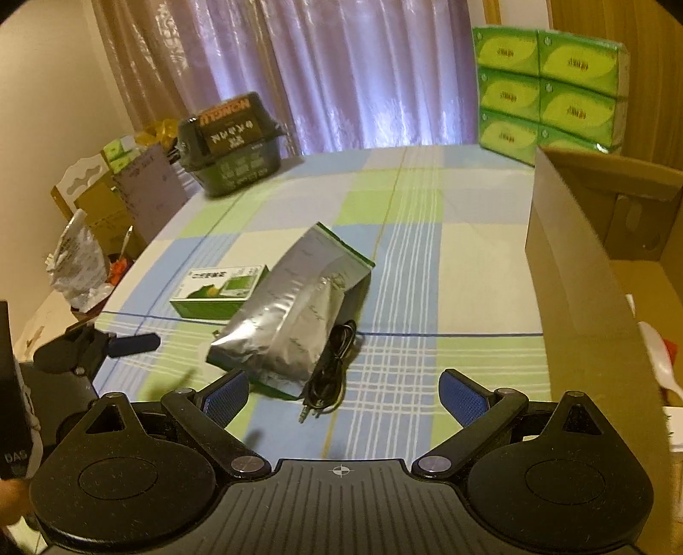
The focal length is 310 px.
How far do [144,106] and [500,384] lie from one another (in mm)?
2002

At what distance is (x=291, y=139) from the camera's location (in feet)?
4.480

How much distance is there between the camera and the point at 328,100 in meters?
1.240

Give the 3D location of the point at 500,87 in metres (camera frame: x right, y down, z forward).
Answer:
(0.273, -0.356, 0.408)

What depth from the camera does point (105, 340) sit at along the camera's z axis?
0.208 meters

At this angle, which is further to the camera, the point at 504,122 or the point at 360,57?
the point at 360,57

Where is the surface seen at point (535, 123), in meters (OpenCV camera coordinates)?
(0.317, -0.281, 0.393)

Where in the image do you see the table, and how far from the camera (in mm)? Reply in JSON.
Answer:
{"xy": [478, 265], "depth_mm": 319}

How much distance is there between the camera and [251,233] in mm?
454

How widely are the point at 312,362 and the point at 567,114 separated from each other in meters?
0.495

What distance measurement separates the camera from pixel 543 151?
226mm

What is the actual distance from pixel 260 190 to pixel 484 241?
0.406m

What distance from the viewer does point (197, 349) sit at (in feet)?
1.035

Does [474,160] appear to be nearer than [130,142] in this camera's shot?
Yes

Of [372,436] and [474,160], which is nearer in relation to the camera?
[372,436]

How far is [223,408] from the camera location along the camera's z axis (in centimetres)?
9.6

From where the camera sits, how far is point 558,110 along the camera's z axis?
0.340 meters

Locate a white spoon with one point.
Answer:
(660, 359)

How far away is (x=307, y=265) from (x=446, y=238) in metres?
0.175
